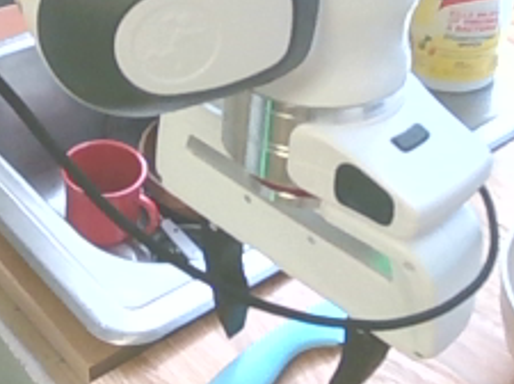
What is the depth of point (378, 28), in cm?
38.1
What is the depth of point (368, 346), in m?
0.48
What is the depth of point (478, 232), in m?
0.42
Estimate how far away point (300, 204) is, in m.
0.46
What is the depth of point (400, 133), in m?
0.41
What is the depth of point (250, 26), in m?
0.34
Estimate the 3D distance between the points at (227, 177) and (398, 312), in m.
0.12
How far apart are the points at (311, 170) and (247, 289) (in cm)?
17.7
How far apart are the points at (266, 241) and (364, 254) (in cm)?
6.7
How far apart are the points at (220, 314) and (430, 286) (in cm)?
19.4
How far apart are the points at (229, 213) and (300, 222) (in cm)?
5.6
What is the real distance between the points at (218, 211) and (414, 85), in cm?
13.8
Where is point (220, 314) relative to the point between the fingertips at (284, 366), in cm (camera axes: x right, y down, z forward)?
-3.9, -3.0, 1.2
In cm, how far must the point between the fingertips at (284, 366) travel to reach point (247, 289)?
5.2
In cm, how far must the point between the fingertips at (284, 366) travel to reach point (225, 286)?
6.2
